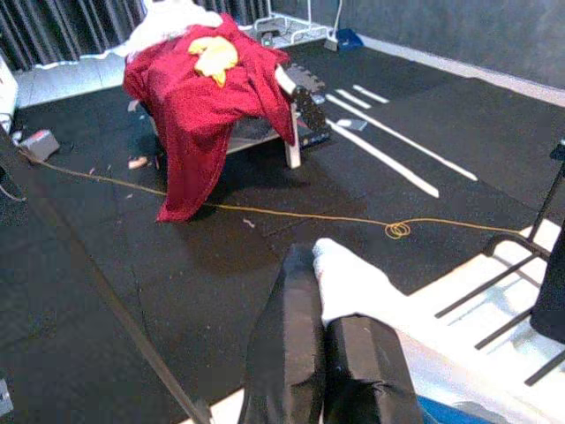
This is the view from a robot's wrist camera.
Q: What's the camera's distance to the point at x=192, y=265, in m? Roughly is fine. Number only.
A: 1.16
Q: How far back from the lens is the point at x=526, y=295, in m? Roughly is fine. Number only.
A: 1.07
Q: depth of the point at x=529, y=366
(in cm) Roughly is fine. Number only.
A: 91
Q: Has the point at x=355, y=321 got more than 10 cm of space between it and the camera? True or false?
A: false
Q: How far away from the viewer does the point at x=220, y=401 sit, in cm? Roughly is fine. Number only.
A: 84
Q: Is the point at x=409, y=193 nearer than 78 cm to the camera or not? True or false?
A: false
